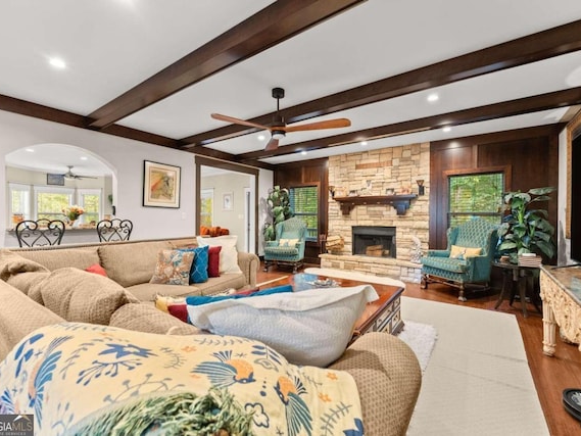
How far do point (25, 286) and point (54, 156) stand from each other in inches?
267

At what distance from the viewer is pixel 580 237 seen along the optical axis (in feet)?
6.90

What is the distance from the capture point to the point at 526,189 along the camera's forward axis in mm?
4283

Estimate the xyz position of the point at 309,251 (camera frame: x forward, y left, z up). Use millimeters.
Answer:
(6704, -465, -798)

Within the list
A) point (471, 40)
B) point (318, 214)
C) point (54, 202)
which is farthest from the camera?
point (54, 202)

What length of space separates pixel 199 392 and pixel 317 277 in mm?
2584

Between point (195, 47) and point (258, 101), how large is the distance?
1163mm

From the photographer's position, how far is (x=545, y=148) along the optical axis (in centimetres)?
417

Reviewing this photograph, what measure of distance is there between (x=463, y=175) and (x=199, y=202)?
485 centimetres

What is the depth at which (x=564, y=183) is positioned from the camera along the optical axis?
3689 mm

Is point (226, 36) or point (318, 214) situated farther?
point (318, 214)

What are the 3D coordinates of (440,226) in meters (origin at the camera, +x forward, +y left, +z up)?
(5.01, -2.68, -0.15)

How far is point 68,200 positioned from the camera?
8.97 metres

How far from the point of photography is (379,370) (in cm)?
83

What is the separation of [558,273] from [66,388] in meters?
2.92

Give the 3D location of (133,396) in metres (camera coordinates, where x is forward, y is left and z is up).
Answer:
(0.39, 0.21, -0.24)

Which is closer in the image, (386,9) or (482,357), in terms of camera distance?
(386,9)

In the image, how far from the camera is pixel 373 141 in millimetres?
5124

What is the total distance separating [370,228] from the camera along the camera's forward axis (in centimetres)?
585

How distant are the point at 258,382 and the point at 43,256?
8.78 ft

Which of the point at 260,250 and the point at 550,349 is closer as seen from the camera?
the point at 550,349

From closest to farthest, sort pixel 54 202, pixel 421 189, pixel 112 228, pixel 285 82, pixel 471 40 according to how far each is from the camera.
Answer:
pixel 471 40 < pixel 285 82 < pixel 112 228 < pixel 421 189 < pixel 54 202

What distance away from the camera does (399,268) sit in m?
5.14
